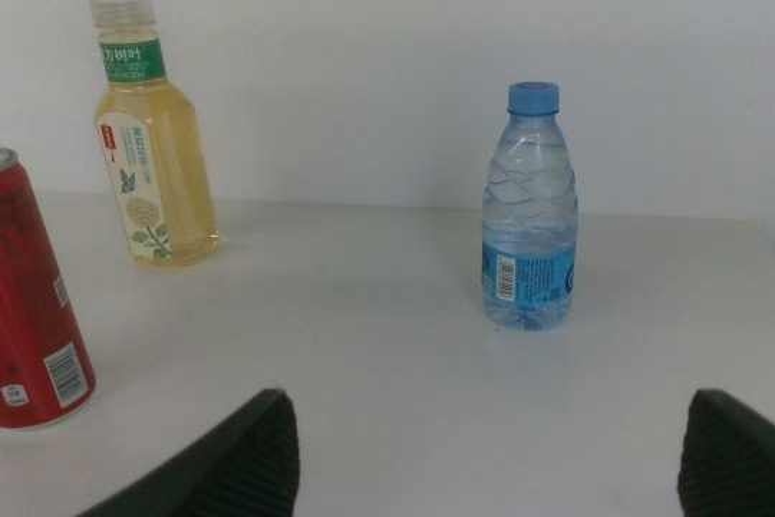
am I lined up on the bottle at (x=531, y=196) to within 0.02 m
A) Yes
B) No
B
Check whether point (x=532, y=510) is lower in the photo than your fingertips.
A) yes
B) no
A
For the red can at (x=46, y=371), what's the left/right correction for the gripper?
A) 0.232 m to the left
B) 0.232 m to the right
A
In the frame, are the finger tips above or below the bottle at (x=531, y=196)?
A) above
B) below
B
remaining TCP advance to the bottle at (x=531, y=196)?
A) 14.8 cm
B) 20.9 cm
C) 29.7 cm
C
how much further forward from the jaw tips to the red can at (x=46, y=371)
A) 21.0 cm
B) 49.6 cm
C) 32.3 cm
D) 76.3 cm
A
